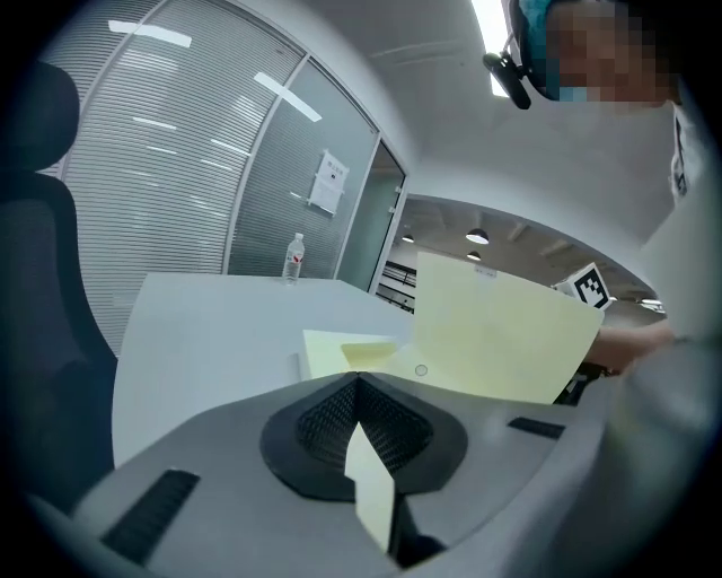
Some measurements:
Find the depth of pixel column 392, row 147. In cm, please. 167.1 cm
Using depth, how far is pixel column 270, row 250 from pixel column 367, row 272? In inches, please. 61.8 in
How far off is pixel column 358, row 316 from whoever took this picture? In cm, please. 60.6 cm
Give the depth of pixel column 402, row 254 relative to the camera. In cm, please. 494.3 cm
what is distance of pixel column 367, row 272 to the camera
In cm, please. 250.4 cm
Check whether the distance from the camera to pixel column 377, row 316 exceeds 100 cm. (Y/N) N
